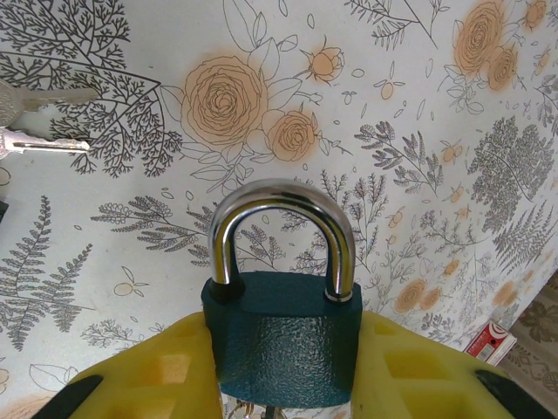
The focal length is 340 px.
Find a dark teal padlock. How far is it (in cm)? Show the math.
Position in the image: (285, 329)
Endpoints: (201, 294), (360, 294)
Apparent size = 360 − 201 = 159 px
Physical size ≈ 3.9 cm
Depth = focal length × physical size / apparent size = 340 × 3.9 / 159 = 8.3 cm
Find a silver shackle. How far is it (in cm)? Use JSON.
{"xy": [268, 194], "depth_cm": 7.0}
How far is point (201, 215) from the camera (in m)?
0.172
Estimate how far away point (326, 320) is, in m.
0.077
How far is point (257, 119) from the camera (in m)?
0.163
